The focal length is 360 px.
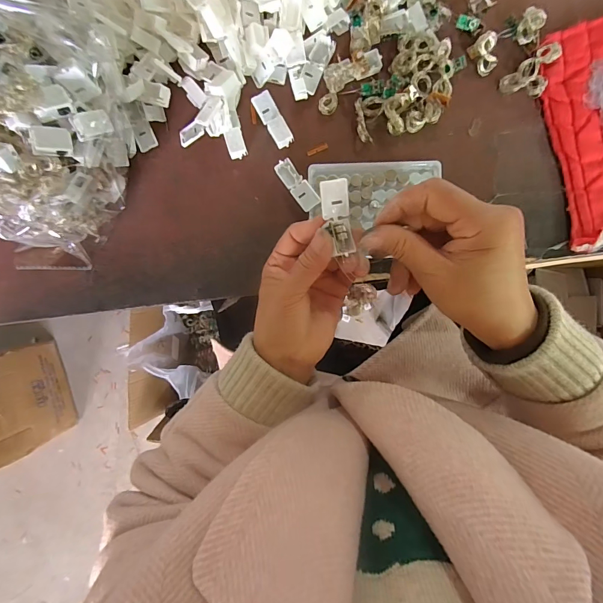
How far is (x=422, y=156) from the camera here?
35.3 centimetres

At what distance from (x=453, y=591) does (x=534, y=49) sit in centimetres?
44.0

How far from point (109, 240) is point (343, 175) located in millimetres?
248

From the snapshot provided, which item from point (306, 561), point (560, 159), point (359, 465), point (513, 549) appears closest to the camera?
point (513, 549)

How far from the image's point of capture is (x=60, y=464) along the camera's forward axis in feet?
3.677

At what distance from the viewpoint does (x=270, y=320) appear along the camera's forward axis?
0.283m

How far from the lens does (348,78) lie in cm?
33.7

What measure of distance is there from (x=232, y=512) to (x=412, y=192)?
0.225 meters

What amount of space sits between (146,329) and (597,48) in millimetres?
866

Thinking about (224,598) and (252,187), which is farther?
(252,187)

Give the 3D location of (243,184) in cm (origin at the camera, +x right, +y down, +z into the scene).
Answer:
(-6.0, -12.0, 35.9)

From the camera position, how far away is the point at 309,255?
258 millimetres

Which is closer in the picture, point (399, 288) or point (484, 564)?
point (484, 564)

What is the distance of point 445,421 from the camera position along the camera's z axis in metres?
0.230

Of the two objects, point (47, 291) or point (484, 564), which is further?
point (47, 291)

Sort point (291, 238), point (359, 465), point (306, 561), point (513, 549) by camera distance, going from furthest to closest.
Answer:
point (291, 238)
point (359, 465)
point (306, 561)
point (513, 549)

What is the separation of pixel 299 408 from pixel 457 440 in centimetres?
13.3

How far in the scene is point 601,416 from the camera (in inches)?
9.66

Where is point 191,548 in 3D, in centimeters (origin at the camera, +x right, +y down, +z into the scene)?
(-6.3, 14.1, 20.9)

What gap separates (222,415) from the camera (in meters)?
0.304

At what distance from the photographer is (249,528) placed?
21.5cm

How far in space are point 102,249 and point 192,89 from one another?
0.183 metres

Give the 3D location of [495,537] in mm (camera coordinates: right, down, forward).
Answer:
(89, 108, 168)
